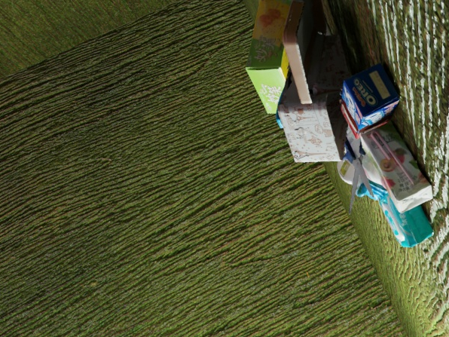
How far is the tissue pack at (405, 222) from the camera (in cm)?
111.6
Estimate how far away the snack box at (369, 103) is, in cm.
95.9
